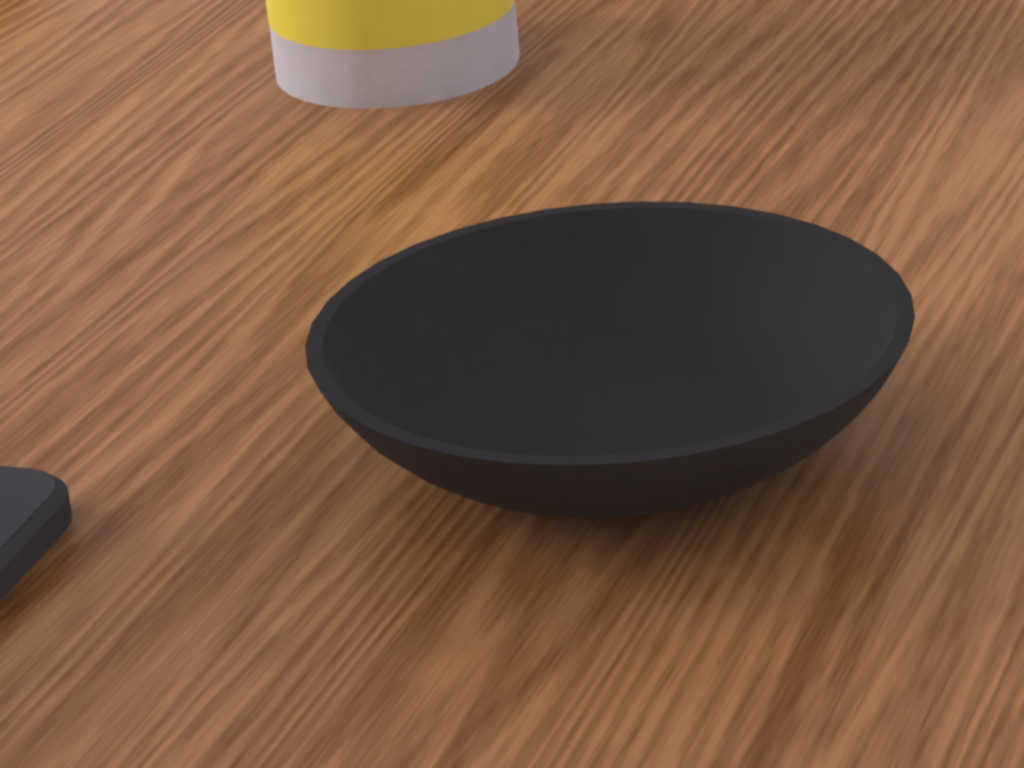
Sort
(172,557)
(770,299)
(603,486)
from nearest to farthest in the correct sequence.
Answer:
(603,486)
(172,557)
(770,299)

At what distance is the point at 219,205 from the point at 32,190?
0.159 ft

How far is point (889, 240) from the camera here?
56.3 cm

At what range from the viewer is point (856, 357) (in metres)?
0.484

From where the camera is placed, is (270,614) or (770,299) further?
(770,299)

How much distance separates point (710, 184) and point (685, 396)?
111 mm

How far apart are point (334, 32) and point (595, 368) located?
0.172 m

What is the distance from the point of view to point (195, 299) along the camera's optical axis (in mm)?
565

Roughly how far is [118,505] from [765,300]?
12.6cm

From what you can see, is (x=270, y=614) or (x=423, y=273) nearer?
(x=270, y=614)

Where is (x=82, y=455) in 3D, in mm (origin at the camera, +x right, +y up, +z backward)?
(-80, -13, -506)

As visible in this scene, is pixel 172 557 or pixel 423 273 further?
pixel 423 273

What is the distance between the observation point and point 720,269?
519mm

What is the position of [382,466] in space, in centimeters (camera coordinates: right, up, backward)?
(-2.3, -1.5, -49.2)

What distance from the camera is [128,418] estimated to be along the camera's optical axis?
51.8 centimetres

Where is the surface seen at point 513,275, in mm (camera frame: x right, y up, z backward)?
(0, 21, -522)

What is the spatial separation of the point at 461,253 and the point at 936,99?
0.163m

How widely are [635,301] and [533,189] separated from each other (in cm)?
8.8

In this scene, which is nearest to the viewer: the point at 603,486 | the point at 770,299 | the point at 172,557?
the point at 603,486

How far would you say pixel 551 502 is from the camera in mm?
445

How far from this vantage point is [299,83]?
0.665m

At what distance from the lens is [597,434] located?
48.8 centimetres

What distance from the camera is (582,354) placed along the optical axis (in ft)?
1.693
